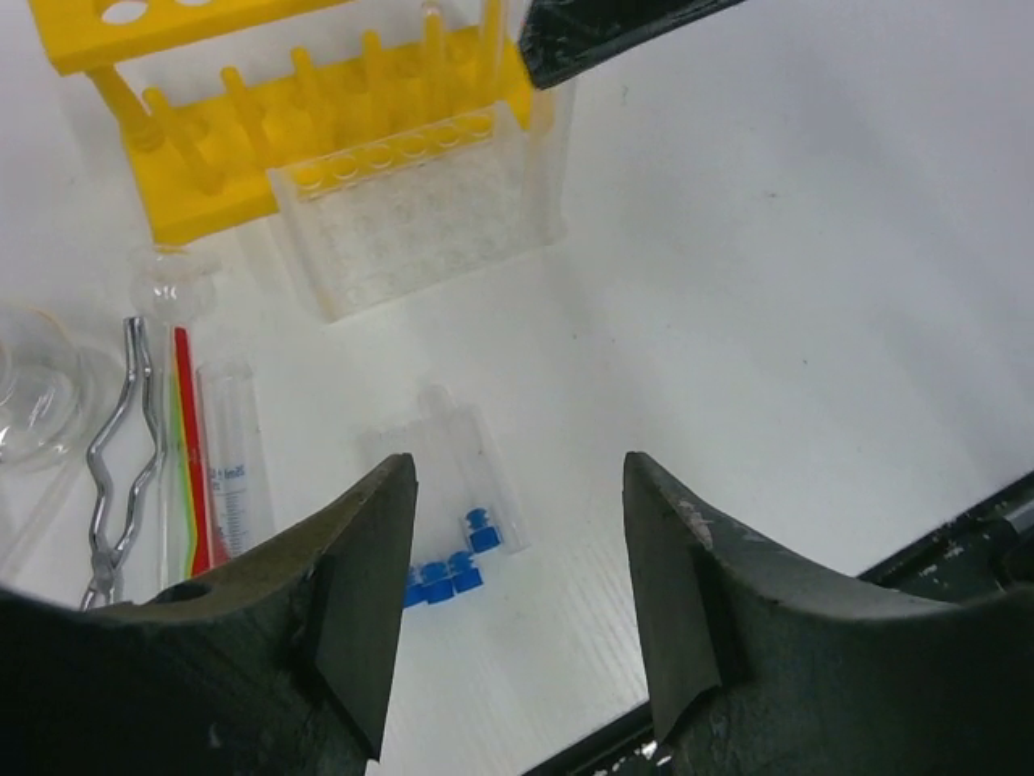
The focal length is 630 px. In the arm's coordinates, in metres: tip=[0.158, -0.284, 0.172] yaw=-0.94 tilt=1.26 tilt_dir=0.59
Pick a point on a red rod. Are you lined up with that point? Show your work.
Red rod: at (191, 455)
Spot straight below the gripper: (481, 548)
Offset right in the image ≈ -0.138 m
Offset up in the image ≈ 0.042 m
Image right, in the arm's axes = (cos(yaw), sin(yaw)) = (cos(-0.94), sin(-0.94)) = (0.590, -0.808)
Image up, in the arm's axes = (-sin(yaw), cos(yaw)) = (0.808, 0.590)
Move = offset right × image right + offset up × image up = -0.138 × (0.590, -0.808) + 0.042 × (0.808, 0.590) = (-0.047, 0.136) m
New position = tip + move = (0.158, -0.284) + (-0.047, 0.136) = (0.111, -0.148) m
Length of the move = √((-0.047)² + 0.136²) = 0.144 m
Lined up (within 0.02 m)? 0.144 ≥ 0.02, so no
